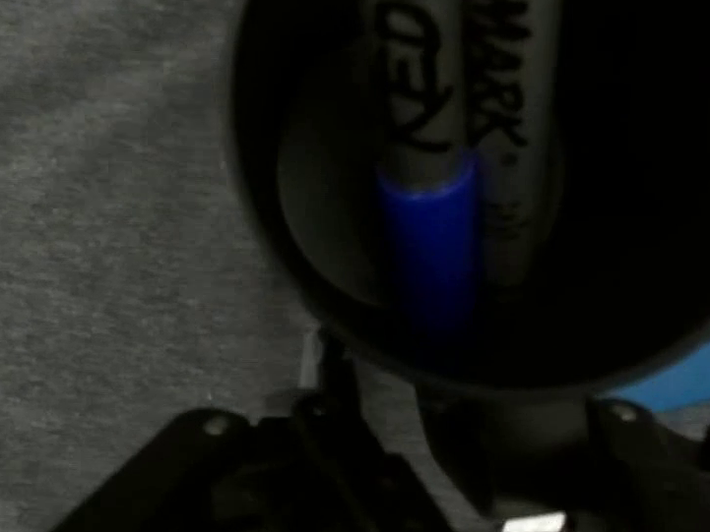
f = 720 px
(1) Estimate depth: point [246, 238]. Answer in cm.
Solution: around 20.0 cm
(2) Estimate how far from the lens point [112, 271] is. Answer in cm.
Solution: around 19.5 cm
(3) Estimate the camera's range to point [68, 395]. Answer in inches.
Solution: around 7.6 in
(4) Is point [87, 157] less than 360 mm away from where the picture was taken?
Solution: yes
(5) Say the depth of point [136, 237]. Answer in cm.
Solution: around 19.6 cm
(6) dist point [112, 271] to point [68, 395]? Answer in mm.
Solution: around 37 mm
